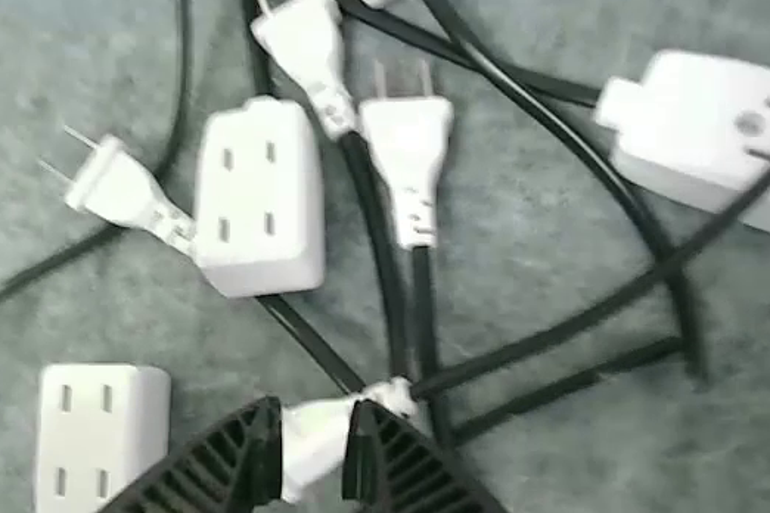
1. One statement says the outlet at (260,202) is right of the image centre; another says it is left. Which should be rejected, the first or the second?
the first
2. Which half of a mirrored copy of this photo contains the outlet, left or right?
right
